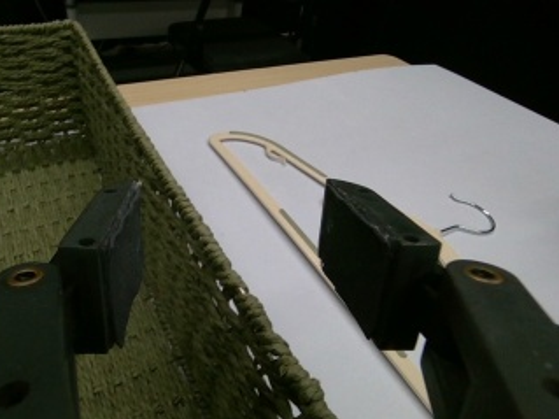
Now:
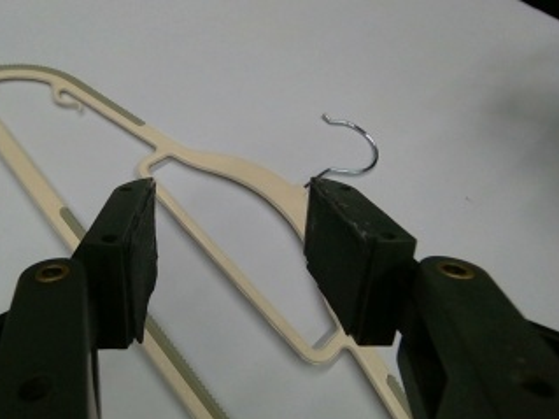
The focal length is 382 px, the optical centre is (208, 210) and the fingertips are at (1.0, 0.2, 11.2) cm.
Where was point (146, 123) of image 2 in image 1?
[327, 176]
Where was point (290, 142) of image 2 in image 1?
[426, 206]
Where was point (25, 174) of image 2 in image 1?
[254, 188]
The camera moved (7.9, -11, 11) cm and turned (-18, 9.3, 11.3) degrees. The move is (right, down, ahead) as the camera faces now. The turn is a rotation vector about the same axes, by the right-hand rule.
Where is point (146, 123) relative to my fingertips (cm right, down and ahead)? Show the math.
Same point in image 1: (327, 176)
Lens distortion: small
With the camera's turn undone = (327, 176) rotated by (18, -9.3, -11.3) degrees = (248, 33)
Disparity in x = 248 - 146 = 102 px
Pixels from centre = 248 - 208 = 40 px
Depth = (focal length * move right - pixels from centre * move ahead) / disparity = (382 * 7.9 - 40 * 11) / 102 = (3017.8 - 440) / 102 = 2577.8 / 102 = 25.3 cm
Right of the camera = (x - centre x) * depth / focal length = (146 - 208) * 25.3 / 382 = -4.1 cm
Down from the camera = (y - centre y) * depth / focal length = (123 - 210) * 25.3 / 382 = -5.8 cm
From the fingertips = (right, down, depth) - fingertips = (-4.1, -5.8, 25.3) - (1.0, 0.2, 11.2) = (-5.1, -6.0, 14.1) cm
Between the fingers? no
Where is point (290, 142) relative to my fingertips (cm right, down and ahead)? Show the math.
Same point in image 1: (426, 206)
Lens distortion: small
With the camera's turn undone = (426, 206) rotated by (18, -9.3, -11.3) degrees = (345, 49)
Disparity in y = 49 - 142 = -93 px
Pixels from centre = 49 - 210 = -161 px
Depth = (focal length * move down - pixels from centre * move ahead) / disparity = (382 * (-11) - (-161) * 11) / (-93) = (-4202 - (-1771)) / (-93) = -2431 / (-93) = 26.1 cm
Right of the camera = (x - centre x) * depth / focal length = (290 - 208) * 26.1 / 382 = 5.6 cm
Down from the camera = (y - centre y) * depth / focal length = (142 - 210) * 26.1 / 382 = -4.6 cm
From the fingertips = (right, down, depth) - fingertips = (5.6, -4.6, 26.1) - (1.0, 0.2, 11.2) = (4.6, -4.8, 14.9) cm
Between the fingers? no
